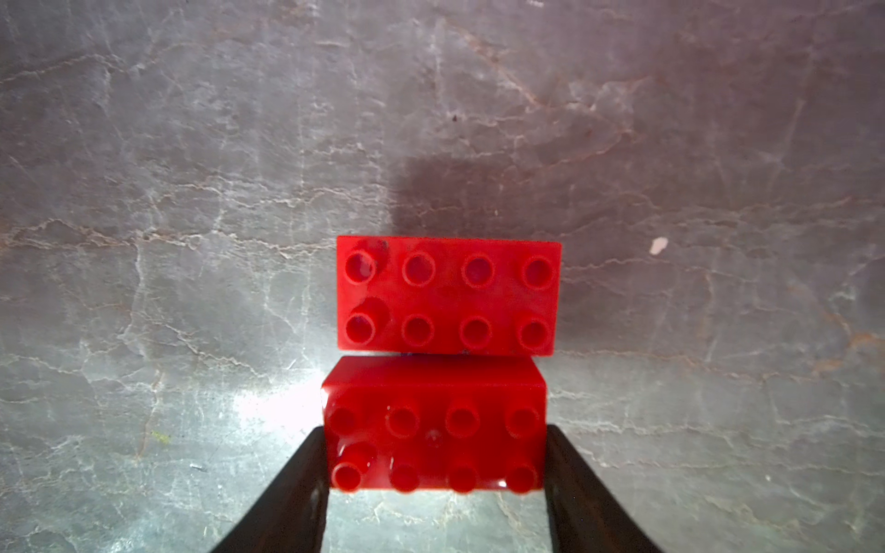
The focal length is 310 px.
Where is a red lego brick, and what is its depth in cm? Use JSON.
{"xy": [428, 294], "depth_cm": 8.6}
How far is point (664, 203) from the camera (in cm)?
12.2
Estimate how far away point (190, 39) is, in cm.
11.6
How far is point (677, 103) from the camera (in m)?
0.12
